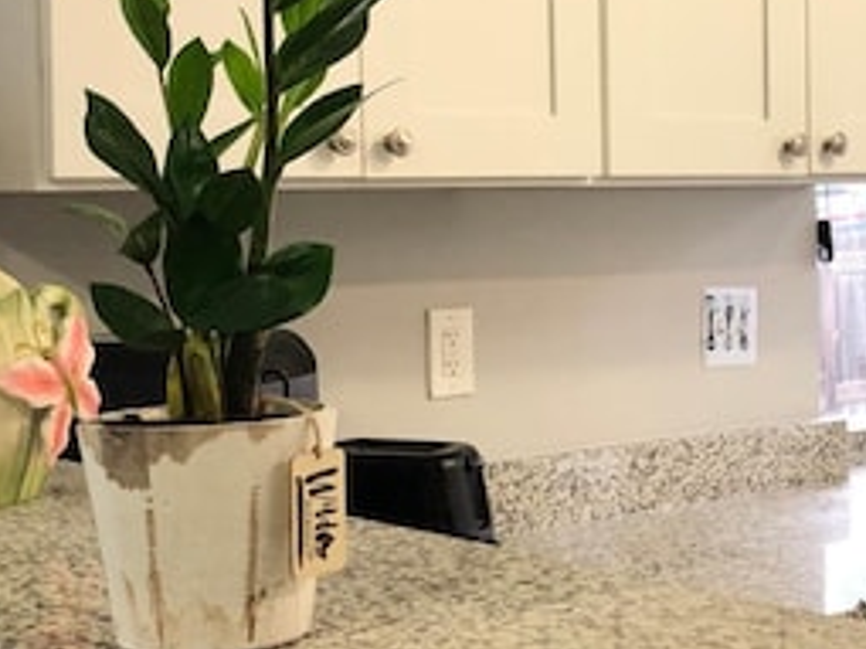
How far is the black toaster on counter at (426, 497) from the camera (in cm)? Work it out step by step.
Edge pixels: (346, 489), (491, 495)
Physical span ~ 15.3 cm
Span in pixels = sqrt((491 - 346)**2 + (495 - 489)**2) = 145 px
Focal length ~ 1740 px
Distance from the camera = focal length * physical span / span in pixels = 1740 * 15.3 / 145 = 183.6 cm
